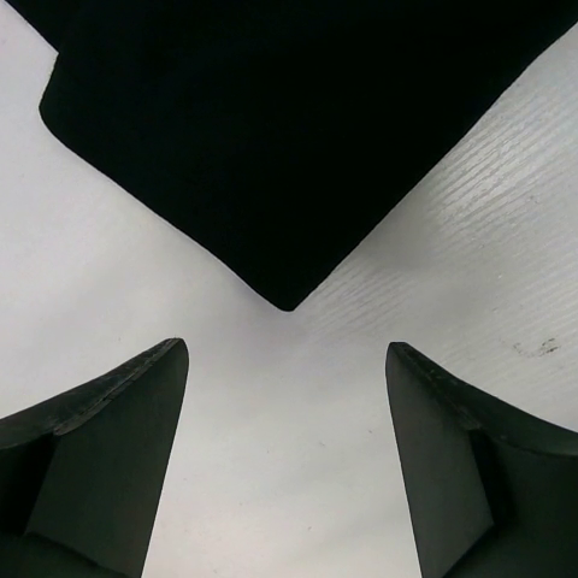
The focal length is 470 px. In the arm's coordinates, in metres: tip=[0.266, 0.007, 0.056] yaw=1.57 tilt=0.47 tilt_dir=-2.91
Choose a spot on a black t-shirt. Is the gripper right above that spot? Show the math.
Black t-shirt: at (272, 125)
Spot straight below the gripper: (302, 295)
Gap right in the image ~ -0.009 m
Gap up in the image ~ 0.064 m
Image right, in the arm's axes = (cos(yaw), sin(yaw)) = (cos(1.57), sin(1.57)) = (0.001, 1.000)
Image up, in the arm's axes = (-sin(yaw), cos(yaw)) = (-1.000, 0.001)
Move = gap right * image right + gap up * image up = -0.009 * (0.001, 1.000) + 0.064 * (-1.000, 0.001) = (-0.064, -0.009) m
Goal = tip + move = (0.266, 0.007) + (-0.064, -0.009) = (0.202, -0.002) m
Length of the move = sqrt((-0.064)**2 + (-0.009)**2) = 0.065 m
Lined up (within 0.02 m)? 0.065 >= 0.02, so no
